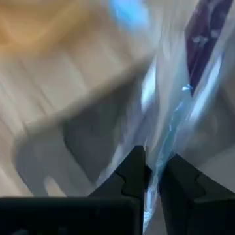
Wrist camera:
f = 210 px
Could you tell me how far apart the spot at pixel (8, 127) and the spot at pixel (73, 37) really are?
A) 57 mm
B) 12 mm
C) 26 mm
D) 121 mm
D) 121 mm
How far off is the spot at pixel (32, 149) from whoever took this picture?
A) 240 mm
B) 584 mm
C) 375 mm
A) 240 mm
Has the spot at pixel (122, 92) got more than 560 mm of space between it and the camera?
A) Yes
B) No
B) No
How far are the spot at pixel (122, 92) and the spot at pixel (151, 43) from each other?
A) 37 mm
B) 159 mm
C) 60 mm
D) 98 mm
C) 60 mm
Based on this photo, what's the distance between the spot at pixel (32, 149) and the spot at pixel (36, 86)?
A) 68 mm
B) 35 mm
A) 68 mm
